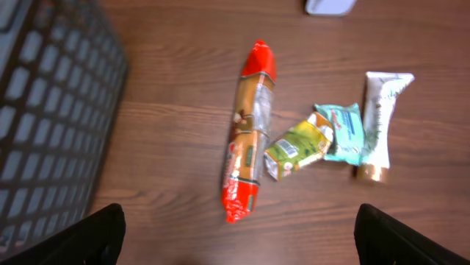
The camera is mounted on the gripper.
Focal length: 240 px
1. quick check: the grey basket at (64,62) left or right of the tool tip
left
2. quick check: the pale green packet at (343,116) left or right of the tool tip
right
3. quick check: the cream-coloured plastic tube at (387,84) left or right of the tool tip
right
